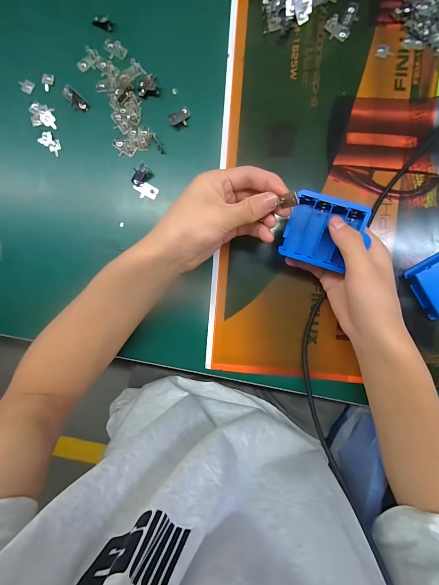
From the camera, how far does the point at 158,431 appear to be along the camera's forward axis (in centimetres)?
28.1

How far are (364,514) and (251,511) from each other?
15.8cm

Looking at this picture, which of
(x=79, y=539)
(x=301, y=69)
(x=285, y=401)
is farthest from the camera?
(x=285, y=401)

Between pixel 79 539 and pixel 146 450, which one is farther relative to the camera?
pixel 146 450

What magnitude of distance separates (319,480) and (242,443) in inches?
3.83

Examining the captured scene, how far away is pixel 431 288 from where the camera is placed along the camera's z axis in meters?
0.303

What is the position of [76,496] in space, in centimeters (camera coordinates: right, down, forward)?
(-9.6, 13.7, 18.2)

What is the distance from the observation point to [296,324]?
33.2 cm

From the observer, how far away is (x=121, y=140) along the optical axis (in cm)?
33.1

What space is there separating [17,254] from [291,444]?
17.48 inches

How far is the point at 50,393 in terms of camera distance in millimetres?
279

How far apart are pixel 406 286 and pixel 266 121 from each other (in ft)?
0.839

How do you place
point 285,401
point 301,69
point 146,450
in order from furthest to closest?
1. point 285,401
2. point 301,69
3. point 146,450

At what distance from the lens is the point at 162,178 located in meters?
0.335

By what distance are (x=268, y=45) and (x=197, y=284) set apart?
292 mm

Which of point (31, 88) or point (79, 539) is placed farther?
point (31, 88)

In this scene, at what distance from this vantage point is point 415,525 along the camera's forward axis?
0.267 meters

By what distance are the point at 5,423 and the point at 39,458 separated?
0.045m

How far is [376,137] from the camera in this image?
0.315m

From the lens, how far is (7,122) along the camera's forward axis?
0.337 m

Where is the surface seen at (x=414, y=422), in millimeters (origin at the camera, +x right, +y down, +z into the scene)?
(185, 123, 259)

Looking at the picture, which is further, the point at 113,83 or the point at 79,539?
the point at 113,83

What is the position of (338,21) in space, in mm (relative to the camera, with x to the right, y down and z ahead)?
(135, -308, 309)
